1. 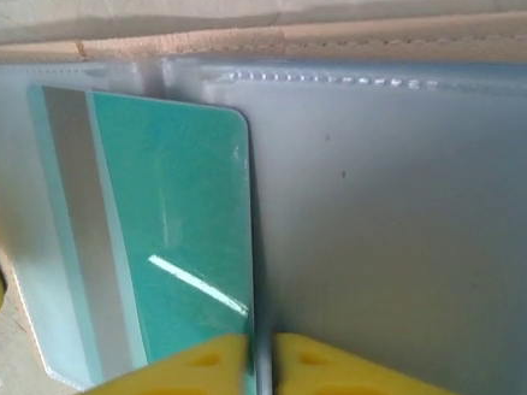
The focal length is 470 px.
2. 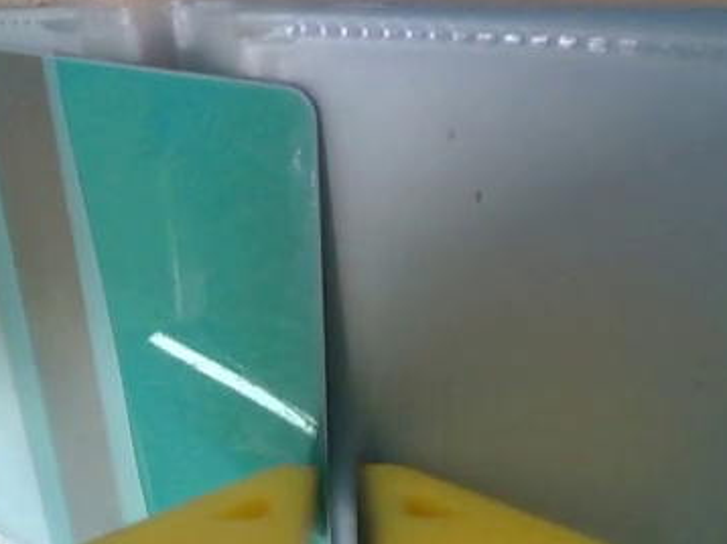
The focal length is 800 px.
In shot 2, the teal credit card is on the left.
